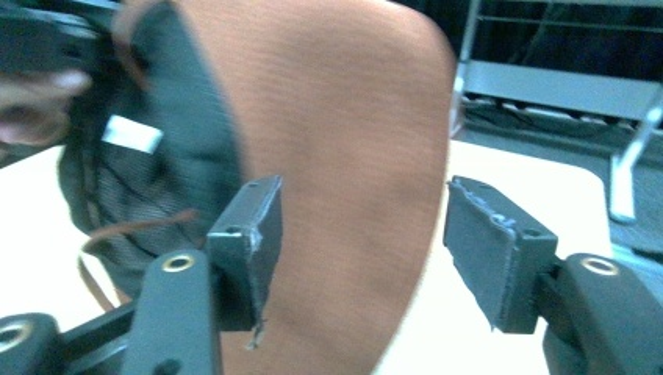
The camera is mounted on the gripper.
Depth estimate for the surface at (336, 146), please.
That's 15.0 centimeters.

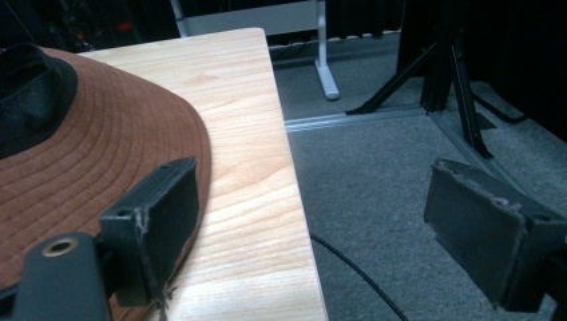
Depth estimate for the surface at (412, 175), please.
That's 102.2 centimeters.

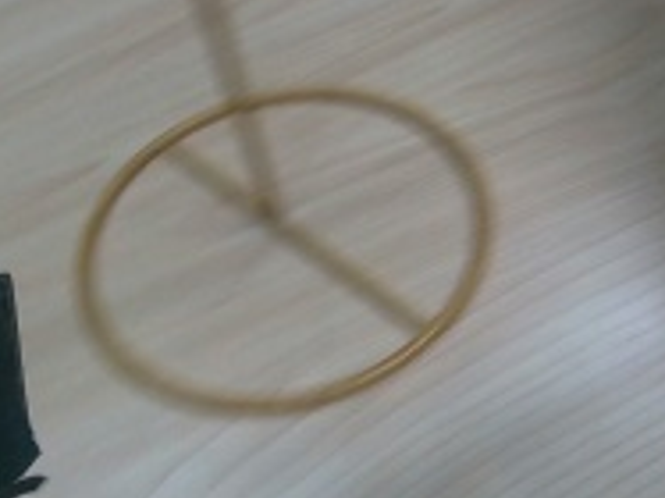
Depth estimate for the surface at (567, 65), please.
That's 34.2 centimeters.

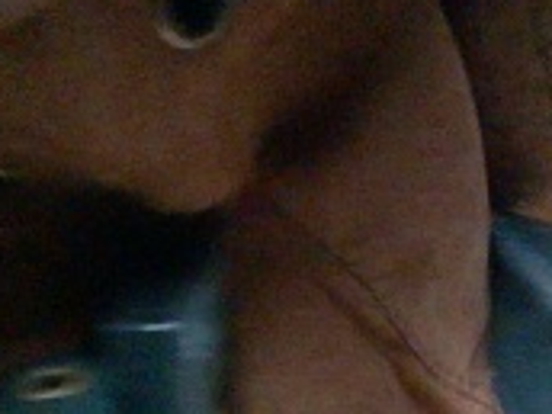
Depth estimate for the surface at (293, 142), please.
That's 8.0 centimeters.

